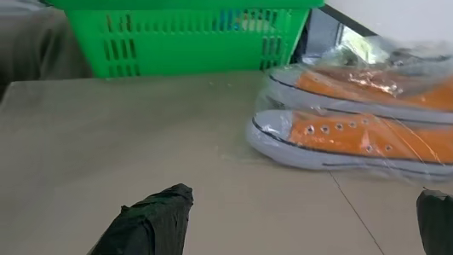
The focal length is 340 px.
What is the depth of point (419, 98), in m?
0.418
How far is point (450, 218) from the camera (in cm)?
8.3
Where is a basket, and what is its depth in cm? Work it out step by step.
Position in the image: (151, 15)
Opposite edges: (71, 23), (303, 23)
Size in the image = 303 - 71 = 232 px
Actual size: about 32.8 cm
Depth = focal length * actual size / size in the image = 340 * 32.8 / 232 = 48.1 cm
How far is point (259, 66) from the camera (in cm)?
57.3
